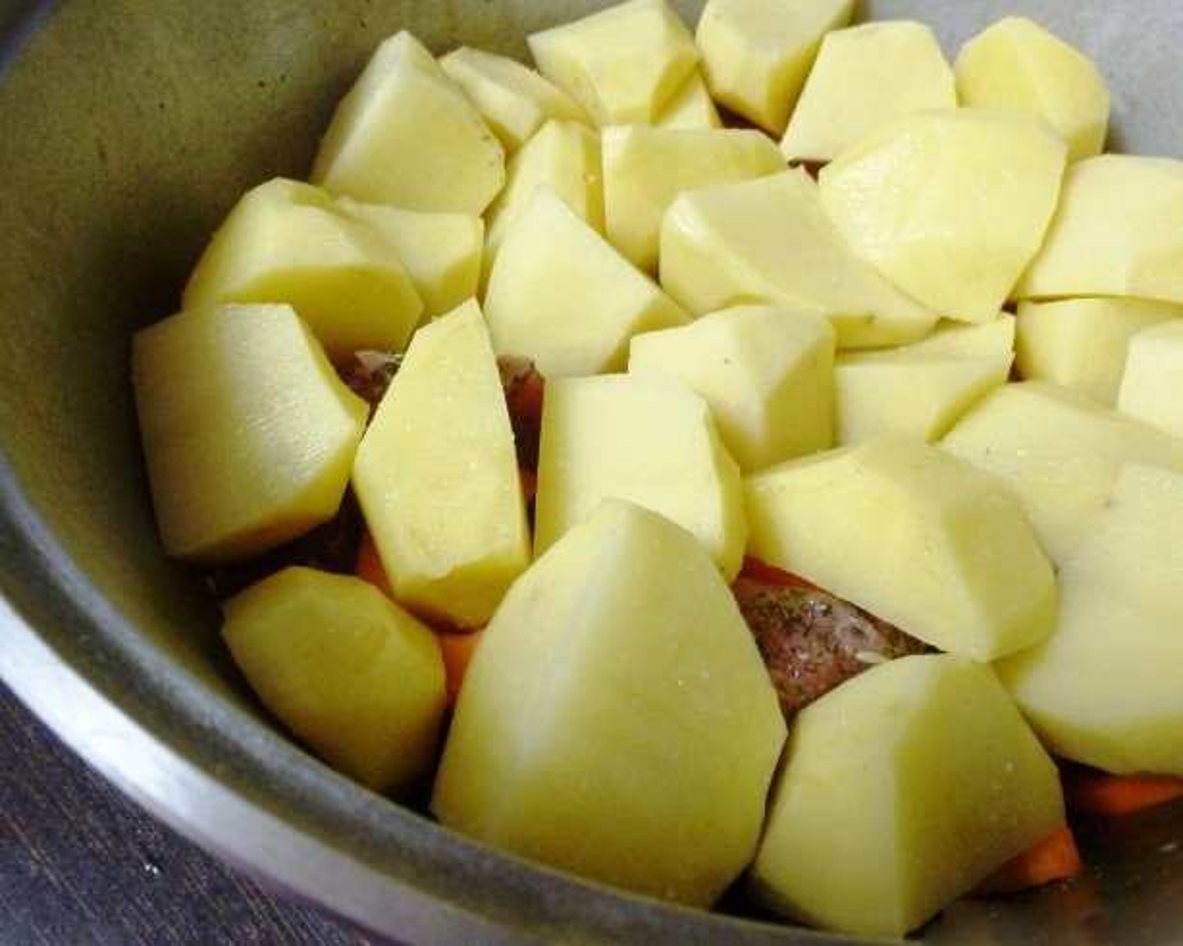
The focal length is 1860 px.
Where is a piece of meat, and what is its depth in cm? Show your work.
Location: (814, 638)
Edges: (740, 611), (923, 652)
Span in the image = sqrt((923 - 740)**2 + (652 - 611)**2) = 188 px
Physical span ~ 3.1 cm
Distance from the camera = focal length * physical span / span in the image = 1860 * 3.1 / 188 = 30.7 cm
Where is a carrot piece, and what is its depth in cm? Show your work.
Location: (1035, 866)
Edges: (975, 893), (1076, 846)
Span in the image = sqrt((1076 - 975)**2 + (893 - 846)**2) = 111 px
Physical span ~ 1.8 cm
Distance from the camera = focal length * physical span / span in the image = 1860 * 1.8 / 111 = 30.2 cm
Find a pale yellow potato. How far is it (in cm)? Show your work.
Location: (617, 717)
Edges: (613, 501), (621, 887)
Span in the image = sqrt((621 - 613)**2 + (887 - 501)**2) = 386 px
Physical span ~ 5.6 cm
Distance from the camera = focal length * physical span / span in the image = 1860 * 5.6 / 386 = 27.0 cm
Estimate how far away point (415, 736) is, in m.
0.29
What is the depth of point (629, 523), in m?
0.28
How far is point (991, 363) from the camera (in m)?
0.34
